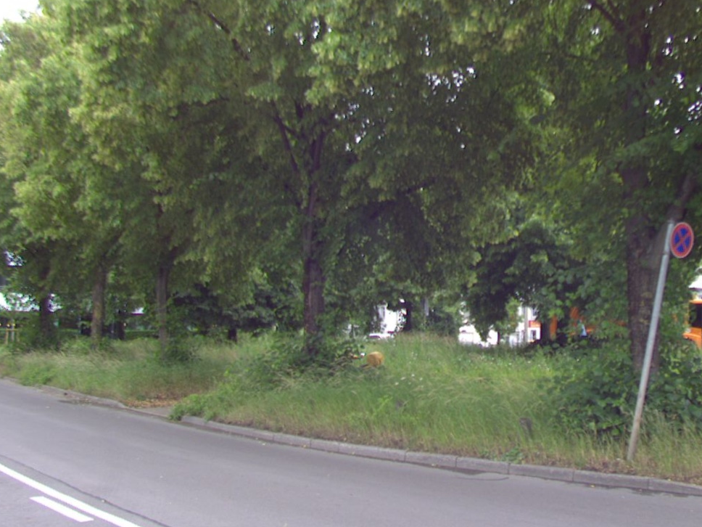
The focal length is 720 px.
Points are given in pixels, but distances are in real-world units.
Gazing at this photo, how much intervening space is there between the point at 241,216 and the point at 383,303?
72.6 ft

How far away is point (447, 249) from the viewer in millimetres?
18113

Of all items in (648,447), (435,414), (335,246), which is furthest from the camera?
(335,246)

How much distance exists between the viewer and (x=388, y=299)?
121ft

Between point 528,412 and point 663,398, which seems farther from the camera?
point 528,412

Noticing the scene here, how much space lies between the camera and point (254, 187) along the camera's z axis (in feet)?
51.4

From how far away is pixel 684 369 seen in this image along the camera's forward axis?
9.90 meters

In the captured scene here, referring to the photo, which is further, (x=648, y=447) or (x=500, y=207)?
(x=500, y=207)

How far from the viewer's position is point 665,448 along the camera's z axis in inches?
321

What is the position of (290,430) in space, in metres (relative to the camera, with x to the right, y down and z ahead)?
(-1.05, 2.84, 12.70)

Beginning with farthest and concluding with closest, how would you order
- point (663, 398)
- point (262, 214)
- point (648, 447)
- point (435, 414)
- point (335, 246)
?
point (262, 214) > point (335, 246) > point (435, 414) > point (663, 398) > point (648, 447)

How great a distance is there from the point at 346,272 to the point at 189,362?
8.79 meters

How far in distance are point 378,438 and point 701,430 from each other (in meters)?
4.81

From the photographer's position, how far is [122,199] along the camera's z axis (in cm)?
2039

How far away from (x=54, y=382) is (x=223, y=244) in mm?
12863

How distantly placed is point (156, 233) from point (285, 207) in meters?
5.79

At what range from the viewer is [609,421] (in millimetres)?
9043

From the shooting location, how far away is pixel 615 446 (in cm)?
898

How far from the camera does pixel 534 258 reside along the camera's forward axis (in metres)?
24.0

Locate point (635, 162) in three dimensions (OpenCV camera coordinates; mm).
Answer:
(4079, -1396, 10125)

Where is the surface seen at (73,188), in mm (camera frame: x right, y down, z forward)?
(-7861, -2050, 21895)

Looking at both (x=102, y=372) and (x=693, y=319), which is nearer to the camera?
(x=693, y=319)

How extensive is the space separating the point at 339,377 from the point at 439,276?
5132 millimetres
